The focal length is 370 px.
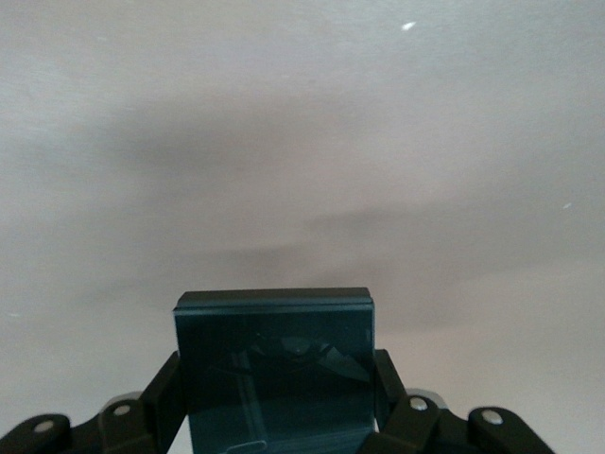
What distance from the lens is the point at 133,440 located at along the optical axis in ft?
0.295

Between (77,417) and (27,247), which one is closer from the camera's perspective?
(27,247)

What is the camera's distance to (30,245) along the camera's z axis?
0.211m

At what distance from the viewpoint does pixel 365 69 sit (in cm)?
17.8

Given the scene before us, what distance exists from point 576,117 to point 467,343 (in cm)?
15.1

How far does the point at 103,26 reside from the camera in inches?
6.62

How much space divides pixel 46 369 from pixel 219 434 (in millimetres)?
179

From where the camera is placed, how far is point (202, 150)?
0.192 meters

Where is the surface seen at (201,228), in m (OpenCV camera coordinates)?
(-0.059, 0.000, 0.209)

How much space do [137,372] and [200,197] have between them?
0.453 feet

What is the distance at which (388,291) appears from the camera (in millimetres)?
229

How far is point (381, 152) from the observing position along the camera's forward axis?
19.5cm

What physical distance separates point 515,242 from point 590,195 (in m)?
0.047

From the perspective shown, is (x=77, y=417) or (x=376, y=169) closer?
(x=376, y=169)

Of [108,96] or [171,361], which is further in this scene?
[108,96]

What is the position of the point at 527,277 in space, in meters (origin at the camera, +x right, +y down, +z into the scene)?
(0.140, 0.031, 0.227)

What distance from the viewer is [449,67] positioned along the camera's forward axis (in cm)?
17.9
